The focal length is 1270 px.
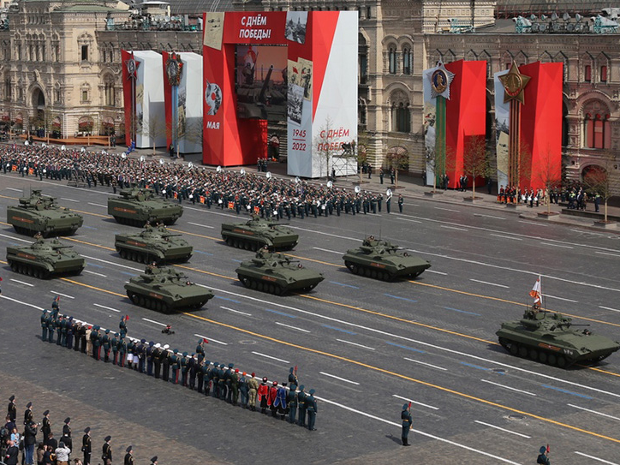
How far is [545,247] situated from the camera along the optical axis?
7764 cm

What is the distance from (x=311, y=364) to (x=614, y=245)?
33.2 metres

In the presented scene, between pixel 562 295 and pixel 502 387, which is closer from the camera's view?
pixel 502 387

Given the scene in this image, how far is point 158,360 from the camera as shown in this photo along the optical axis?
50.3m

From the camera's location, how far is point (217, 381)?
47.6 meters

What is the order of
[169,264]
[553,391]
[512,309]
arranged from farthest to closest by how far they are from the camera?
[169,264] → [512,309] → [553,391]

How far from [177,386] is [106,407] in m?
4.03

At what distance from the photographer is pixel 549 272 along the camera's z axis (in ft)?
229

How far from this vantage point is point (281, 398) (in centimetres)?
4505

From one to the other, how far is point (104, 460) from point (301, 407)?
315 inches

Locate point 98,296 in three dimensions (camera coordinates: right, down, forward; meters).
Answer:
(-10.75, 3.26, 64.03)

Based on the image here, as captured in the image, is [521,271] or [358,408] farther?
[521,271]

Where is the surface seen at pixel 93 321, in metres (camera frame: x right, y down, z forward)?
(-10.03, 4.13, 58.51)

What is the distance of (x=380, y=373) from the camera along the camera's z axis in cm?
5045

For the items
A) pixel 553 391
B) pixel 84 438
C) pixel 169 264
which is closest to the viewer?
pixel 84 438

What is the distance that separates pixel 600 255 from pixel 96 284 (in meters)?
29.6

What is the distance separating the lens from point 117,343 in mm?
51855

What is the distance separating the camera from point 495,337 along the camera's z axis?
5598 centimetres

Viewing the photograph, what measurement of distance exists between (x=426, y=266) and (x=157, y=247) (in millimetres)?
15298

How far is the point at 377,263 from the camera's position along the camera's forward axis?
67382mm

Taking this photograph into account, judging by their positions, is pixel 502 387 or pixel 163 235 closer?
pixel 502 387

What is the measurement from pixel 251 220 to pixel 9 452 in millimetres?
39989

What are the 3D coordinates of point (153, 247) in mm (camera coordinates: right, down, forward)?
(-8831, 823, 71399)
